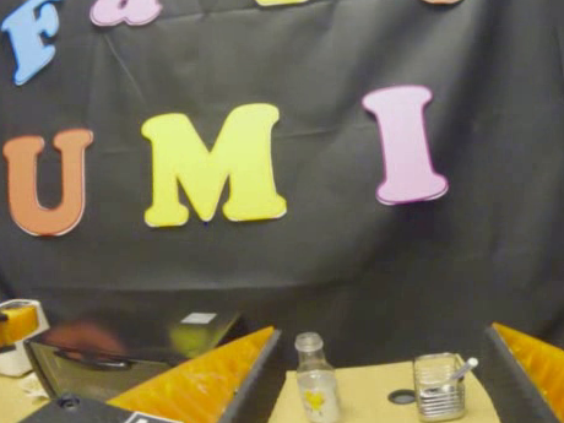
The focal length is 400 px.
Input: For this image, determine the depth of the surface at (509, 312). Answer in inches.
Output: ~32.2 in
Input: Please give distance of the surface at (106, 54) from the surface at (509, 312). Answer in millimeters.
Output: ~1267 mm
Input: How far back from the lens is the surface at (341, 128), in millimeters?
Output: ~875 mm
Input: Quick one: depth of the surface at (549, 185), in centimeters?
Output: ~77.0 cm
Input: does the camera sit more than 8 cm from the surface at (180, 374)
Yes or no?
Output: Yes
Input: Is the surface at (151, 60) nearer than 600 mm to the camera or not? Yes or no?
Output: No
